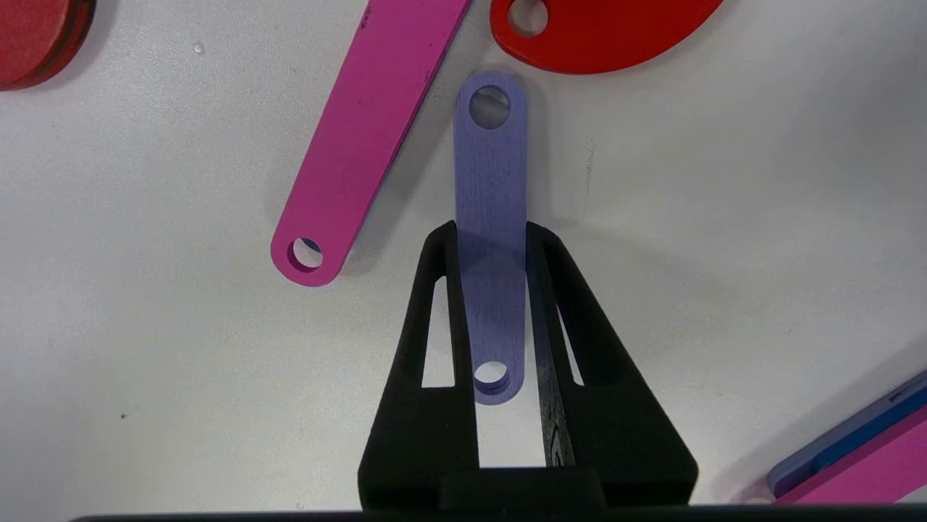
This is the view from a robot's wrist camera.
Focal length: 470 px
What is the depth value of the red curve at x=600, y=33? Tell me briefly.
About 10.6 centimeters from the camera.

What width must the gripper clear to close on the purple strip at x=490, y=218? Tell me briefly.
About 1.7 centimeters across.

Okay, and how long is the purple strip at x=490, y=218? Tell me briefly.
About 8.8 centimeters, I think.

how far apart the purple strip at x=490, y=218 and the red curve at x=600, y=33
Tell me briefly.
Just about 4.9 centimeters.

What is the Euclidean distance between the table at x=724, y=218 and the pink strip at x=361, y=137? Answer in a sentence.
It's about 9.8 centimeters.

